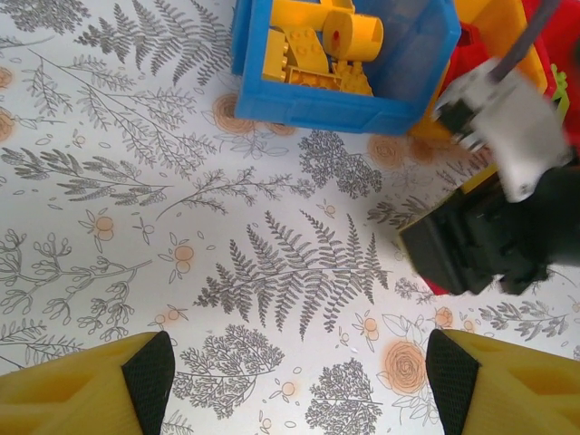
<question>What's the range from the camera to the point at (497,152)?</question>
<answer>0.191 meters</answer>
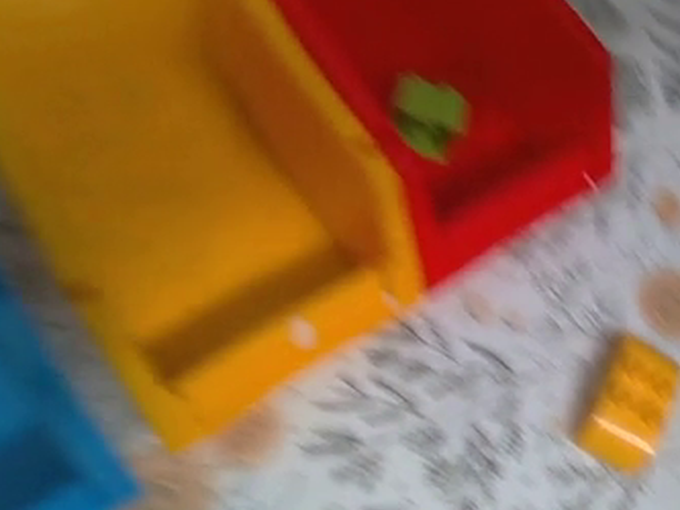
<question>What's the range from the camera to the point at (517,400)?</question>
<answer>0.362 meters</answer>
